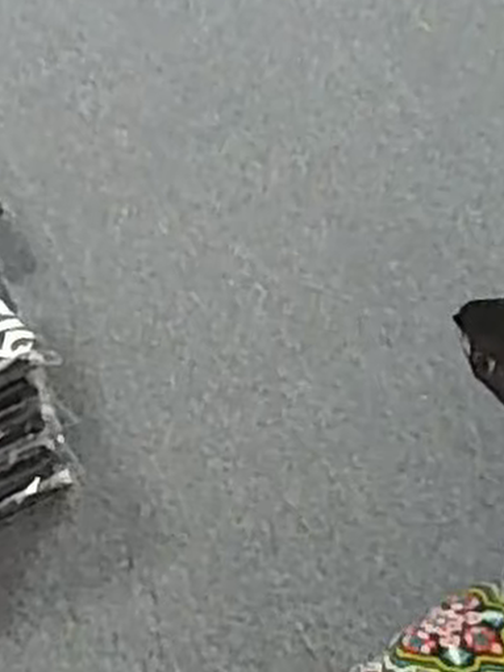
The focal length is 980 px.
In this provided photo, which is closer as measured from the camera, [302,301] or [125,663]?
[125,663]

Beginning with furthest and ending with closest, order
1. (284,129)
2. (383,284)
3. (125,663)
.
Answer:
(284,129)
(383,284)
(125,663)

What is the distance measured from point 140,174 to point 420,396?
41.9 cm

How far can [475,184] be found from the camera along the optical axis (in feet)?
3.499

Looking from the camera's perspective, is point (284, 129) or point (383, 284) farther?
point (284, 129)

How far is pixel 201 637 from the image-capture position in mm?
861

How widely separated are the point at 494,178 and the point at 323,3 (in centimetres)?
34.7

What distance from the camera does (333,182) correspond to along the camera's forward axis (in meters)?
1.086

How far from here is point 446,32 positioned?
46.06 inches

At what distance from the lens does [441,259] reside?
101.4cm

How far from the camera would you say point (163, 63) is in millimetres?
1199

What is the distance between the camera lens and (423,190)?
1.068 metres

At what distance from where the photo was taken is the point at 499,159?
3.535ft

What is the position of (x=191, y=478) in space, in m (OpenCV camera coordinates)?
(-0.054, 0.129, 0.931)

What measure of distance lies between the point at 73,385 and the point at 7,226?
210 millimetres

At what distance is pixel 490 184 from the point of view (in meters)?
1.066

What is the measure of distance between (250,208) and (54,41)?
1.210 feet

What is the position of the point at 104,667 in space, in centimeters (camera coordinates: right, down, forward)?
(-12.0, 27.2, 85.9)

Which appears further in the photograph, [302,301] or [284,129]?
[284,129]

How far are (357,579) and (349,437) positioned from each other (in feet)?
0.433

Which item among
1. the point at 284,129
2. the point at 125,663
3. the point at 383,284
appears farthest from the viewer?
the point at 284,129

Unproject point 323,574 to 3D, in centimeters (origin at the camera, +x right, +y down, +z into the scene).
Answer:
(6.4, 20.6, 87.8)

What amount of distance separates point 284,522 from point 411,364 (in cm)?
19.8
